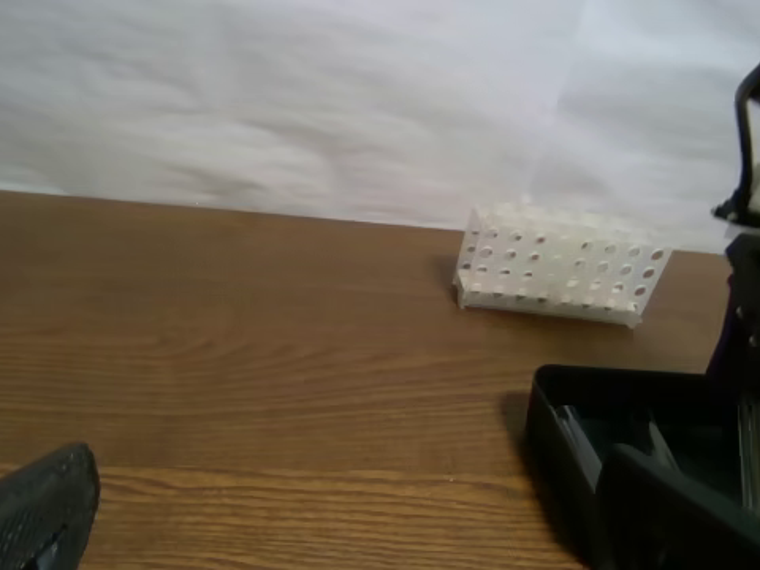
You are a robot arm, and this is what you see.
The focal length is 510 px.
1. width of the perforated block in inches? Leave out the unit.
3.9
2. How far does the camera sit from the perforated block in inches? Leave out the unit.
18.8
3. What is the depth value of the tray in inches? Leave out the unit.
14.6
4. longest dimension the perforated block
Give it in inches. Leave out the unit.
7.6
